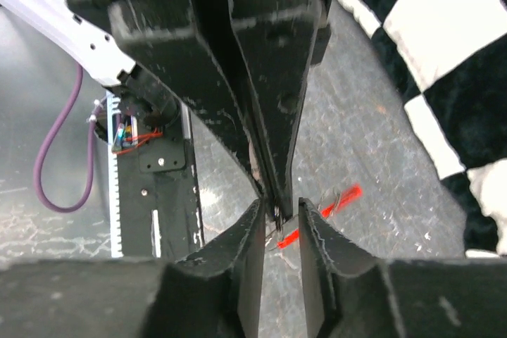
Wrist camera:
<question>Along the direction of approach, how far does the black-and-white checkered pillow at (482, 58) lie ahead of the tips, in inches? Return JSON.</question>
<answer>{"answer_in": 11.6}</answer>
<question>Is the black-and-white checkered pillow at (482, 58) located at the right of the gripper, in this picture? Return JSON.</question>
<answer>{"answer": true}</answer>
